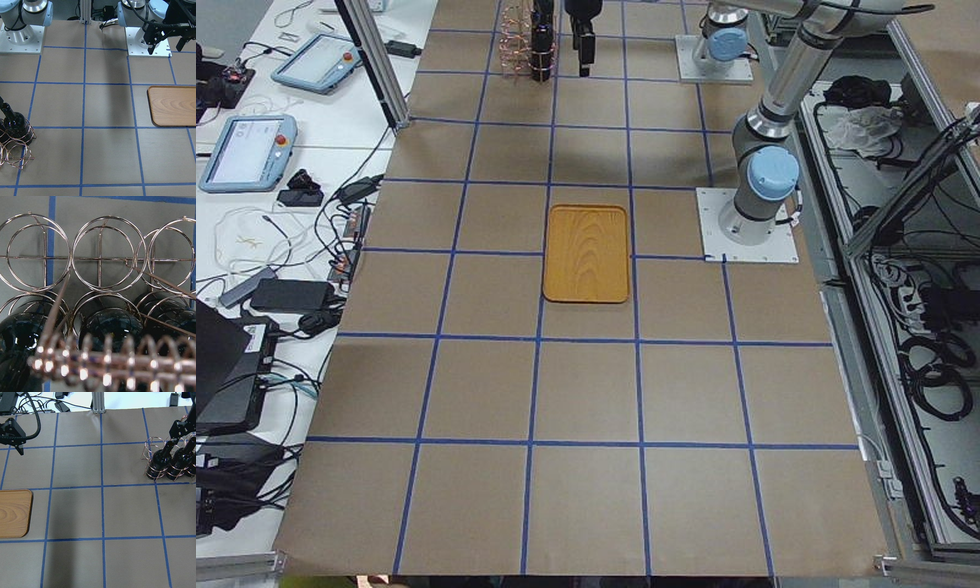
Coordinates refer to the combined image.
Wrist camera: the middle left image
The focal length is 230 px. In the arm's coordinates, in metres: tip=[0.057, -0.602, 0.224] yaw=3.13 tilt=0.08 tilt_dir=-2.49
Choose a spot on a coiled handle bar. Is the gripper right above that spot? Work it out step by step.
Coiled handle bar: at (131, 366)
Spot straight below the gripper: (110, 379)
Error right in the picture ≈ 0.008 m
Error up in the picture ≈ 0.019 m
Picture right, in the arm's axes = (cos(yaw), sin(yaw)) = (cos(3.13), sin(3.13)) = (-1.000, 0.012)
Picture up, in the arm's axes = (-sin(yaw), cos(yaw)) = (-0.012, -1.000)
Move = error right × picture right + error up × picture up = 0.008 × (-1.000, 0.012) + 0.019 × (-0.012, -1.000) = (-0.008, -0.019) m
New position = tip + move = (0.057, -0.602) + (-0.008, -0.019) = (0.049, -0.621) m
Length of the move = √((-0.008)² + (-0.019)²) = 0.021 m
Lined up (within 0.02 m)? 0.021 ≥ 0.02, so no
